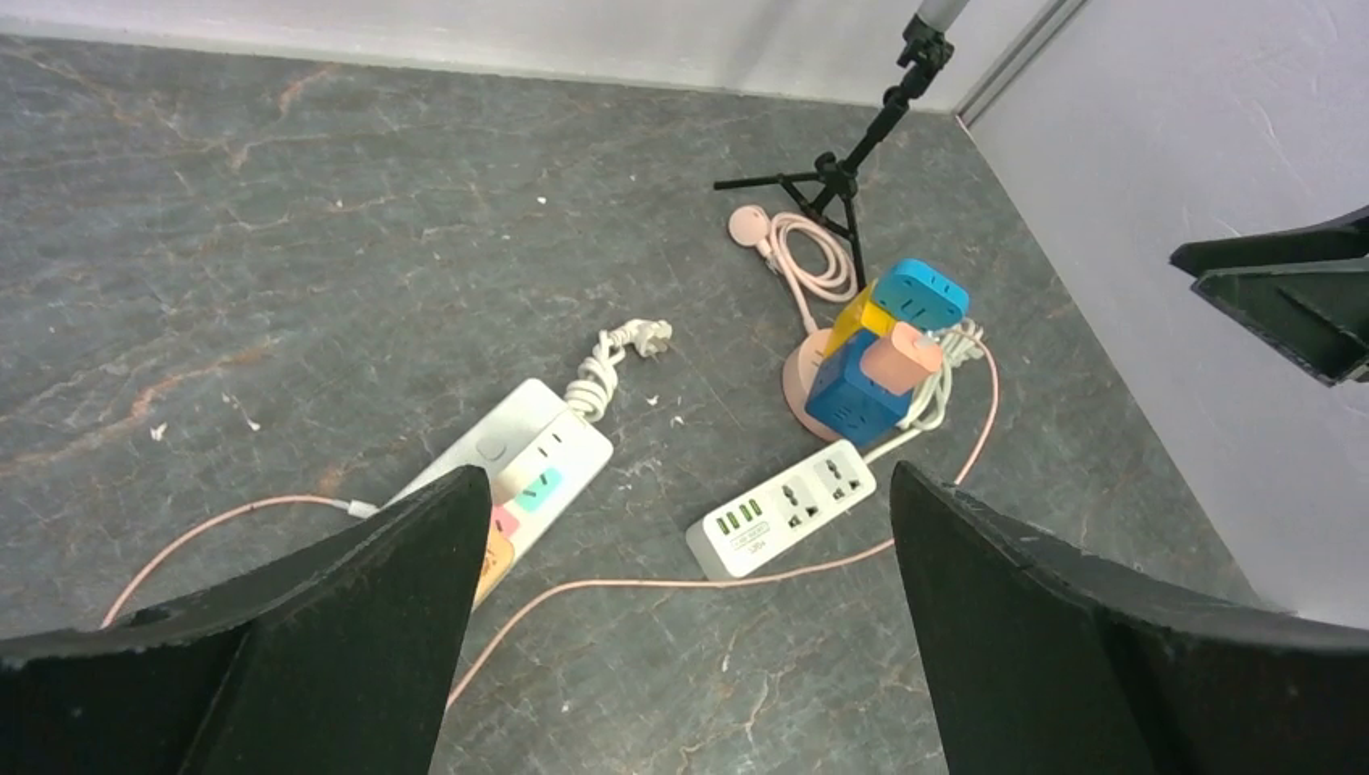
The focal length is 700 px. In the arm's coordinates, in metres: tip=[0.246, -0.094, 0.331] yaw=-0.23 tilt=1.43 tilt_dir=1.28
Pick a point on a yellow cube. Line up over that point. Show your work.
Yellow cube: at (862, 315)
Spot straight below the gripper: (484, 686)
Error right in the image: about 0.243 m
Error up in the image: about 0.275 m
Image right, in the arm's axes = (cos(yaw), sin(yaw)) = (cos(-0.23), sin(-0.23)) = (0.974, -0.228)
Image up, in the arm's axes = (-sin(yaw), cos(yaw)) = (0.228, 0.974)
Move = error right * image right + error up * image up = 0.243 * (0.974, -0.228) + 0.275 * (0.228, 0.974) = (0.299, 0.212) m
Target = tip + move = (0.246, -0.094) + (0.299, 0.212) = (0.545, 0.118) m
Distance to move = sqrt(0.299^2 + 0.212^2) = 0.367 m
Lined up already (within 0.02 m)? 0.367 >= 0.02, so no
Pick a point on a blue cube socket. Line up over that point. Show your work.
Blue cube socket: at (914, 294)
Spot straight below the gripper: (484, 686)
Error right in the image: about 0.263 m
Error up in the image: about 0.272 m
Image right, in the arm's axes = (cos(yaw), sin(yaw)) = (cos(-0.23), sin(-0.23)) = (0.974, -0.228)
Image up, in the arm's axes = (-sin(yaw), cos(yaw)) = (0.228, 0.974)
Move = error right * image right + error up * image up = 0.263 * (0.974, -0.228) + 0.272 * (0.228, 0.974) = (0.318, 0.205) m
Target = tip + move = (0.246, -0.094) + (0.318, 0.205) = (0.564, 0.111) m
Distance to move = sqrt(0.318^2 + 0.205^2) = 0.378 m
Lined up already (within 0.02 m)? 0.378 >= 0.02, so no
